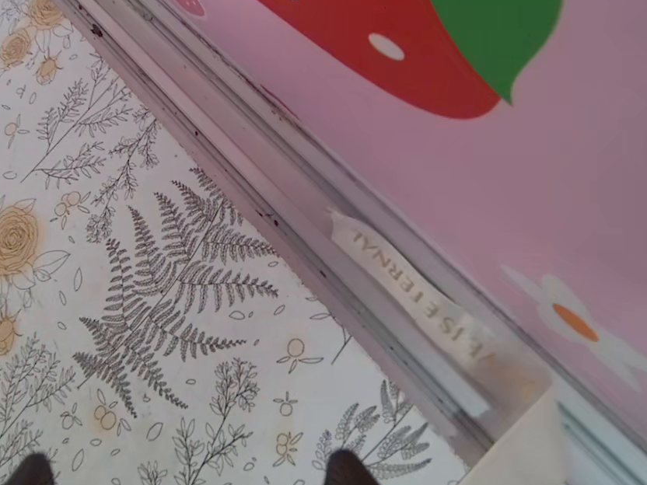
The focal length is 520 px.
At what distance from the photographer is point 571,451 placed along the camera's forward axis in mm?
302

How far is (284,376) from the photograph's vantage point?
0.27 m

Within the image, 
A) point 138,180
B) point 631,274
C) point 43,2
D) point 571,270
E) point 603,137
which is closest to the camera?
point 603,137

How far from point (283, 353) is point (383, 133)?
0.11 meters

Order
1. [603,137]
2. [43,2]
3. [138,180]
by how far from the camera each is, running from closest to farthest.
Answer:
1. [603,137]
2. [138,180]
3. [43,2]

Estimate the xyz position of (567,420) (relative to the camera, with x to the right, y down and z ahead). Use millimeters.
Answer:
(113, 79, 307)

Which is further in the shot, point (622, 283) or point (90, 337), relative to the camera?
point (90, 337)

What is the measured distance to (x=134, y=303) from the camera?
284mm

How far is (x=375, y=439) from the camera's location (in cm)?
26.3

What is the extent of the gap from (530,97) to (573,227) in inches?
2.02

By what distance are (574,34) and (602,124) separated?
2.4 cm

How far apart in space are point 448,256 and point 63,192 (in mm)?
231

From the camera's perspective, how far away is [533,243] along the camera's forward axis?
0.699 feet

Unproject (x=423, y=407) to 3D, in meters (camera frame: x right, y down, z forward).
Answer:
(0.041, 0.069, 0.267)

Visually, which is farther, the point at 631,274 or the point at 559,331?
the point at 559,331

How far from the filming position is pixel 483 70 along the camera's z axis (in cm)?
14.8

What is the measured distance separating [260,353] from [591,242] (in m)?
0.15

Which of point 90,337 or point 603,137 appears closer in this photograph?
point 603,137

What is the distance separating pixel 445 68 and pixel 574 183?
44 millimetres

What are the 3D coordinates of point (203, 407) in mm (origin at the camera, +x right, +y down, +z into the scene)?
(-63, 78, 269)

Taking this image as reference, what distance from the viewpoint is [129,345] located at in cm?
27.9

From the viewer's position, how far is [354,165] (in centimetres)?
32.0

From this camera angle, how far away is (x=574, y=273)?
20.5 cm
